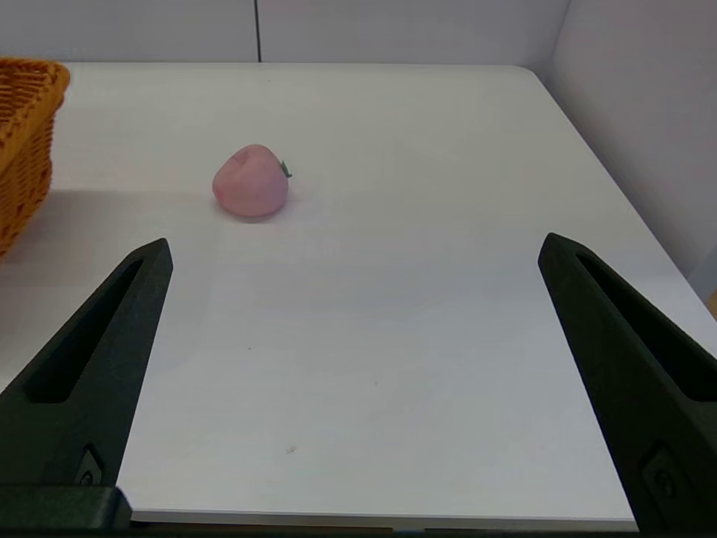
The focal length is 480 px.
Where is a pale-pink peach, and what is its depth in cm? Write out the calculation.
Pixel: (251, 184)
Edges: (227, 211), (278, 160)
Size in the image = sqrt((278 - 227)**2 + (211 - 160)**2) = 72 px
Physical size ~ 6.2 cm
Distance from the camera = focal length * physical size / size in the image = 480 * 6.2 / 72 = 41.3 cm
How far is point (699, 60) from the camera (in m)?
0.402
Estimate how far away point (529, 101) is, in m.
0.594
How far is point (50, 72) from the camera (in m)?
0.376
